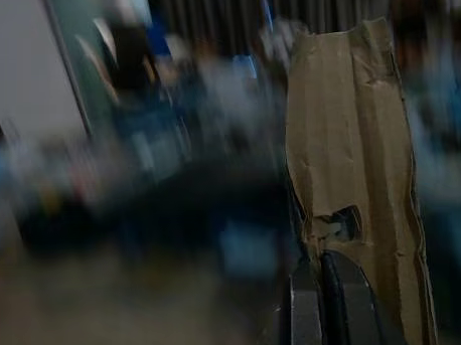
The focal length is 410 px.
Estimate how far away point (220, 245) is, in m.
0.327
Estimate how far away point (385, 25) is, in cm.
14.7
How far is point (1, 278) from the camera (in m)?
0.354
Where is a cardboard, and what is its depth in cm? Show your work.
Location: (350, 157)
Endpoints: (302, 225), (418, 209)
Apparent size = sqrt((418 - 302)**2 + (225 - 209)**2) = 117 px
Physical size ~ 3.7 cm
Depth = focal length * physical size / apparent size = 410 * 3.7 / 117 = 13.0 cm
